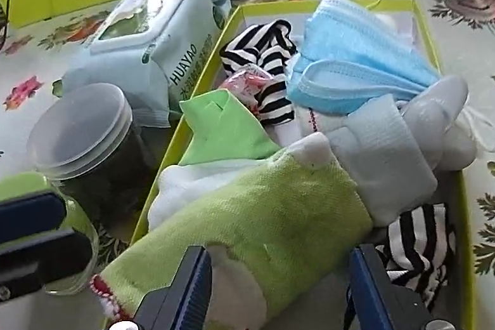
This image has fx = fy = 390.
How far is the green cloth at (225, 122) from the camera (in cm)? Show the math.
Real size ≈ 3.5 cm
Opposite edges: (223, 89), (229, 159)
Size in pixels = √((229 - 223)² + (159 - 89)²) = 70 px
Distance = focal length · real size / size in pixels = 390 · 3.5 / 70 = 19.5 cm
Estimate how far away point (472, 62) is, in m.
0.279
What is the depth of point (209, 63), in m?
0.266
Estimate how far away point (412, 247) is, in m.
0.141
